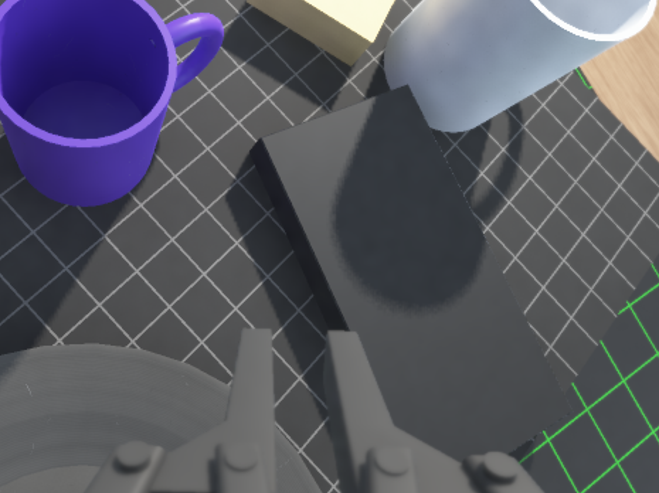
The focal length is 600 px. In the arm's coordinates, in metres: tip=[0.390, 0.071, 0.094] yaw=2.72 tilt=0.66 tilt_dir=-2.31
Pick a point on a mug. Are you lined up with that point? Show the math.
Mug: at (87, 82)
Spot straight below the gripper: (178, 353)
Error right in the image ~ -0.056 m
Error up in the image ~ 0.133 m
Image right, in the arm's axes = (cos(yaw), sin(yaw)) = (cos(2.72), sin(2.72)) = (-0.912, 0.409)
Image up, in the arm's axes = (-sin(yaw), cos(yaw)) = (-0.409, -0.912)
Move = error right * image right + error up * image up = -0.056 * (-0.912, 0.409) + 0.133 * (-0.409, -0.912) = (-0.003, -0.144) m
Target = tip + move = (0.390, 0.071) + (-0.003, -0.144) = (0.387, -0.073) m
Length of the move = sqrt((-0.003)**2 + (-0.144)**2) = 0.144 m
Lined up (within 0.02 m)? 0.144 >= 0.02, so no
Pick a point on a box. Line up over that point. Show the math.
Box: at (410, 275)
Spot straight below the gripper: (178, 353)
Error right in the image ~ 0.112 m
Error up in the image ~ 0.041 m
Image right, in the arm's axes = (cos(yaw), sin(yaw)) = (cos(2.72), sin(2.72)) = (-0.912, 0.409)
Image up, in the arm's axes = (-sin(yaw), cos(yaw)) = (-0.409, -0.912)
Move = error right * image right + error up * image up = 0.112 * (-0.912, 0.409) + 0.041 * (-0.409, -0.912) = (-0.119, 0.008) m
Target = tip + move = (0.390, 0.071) + (-0.119, 0.008) = (0.271, 0.079) m
Length of the move = sqrt((-0.119)**2 + 0.008**2) = 0.119 m
Lined up before moving (within 0.02 m)? 0.119 >= 0.02, so no
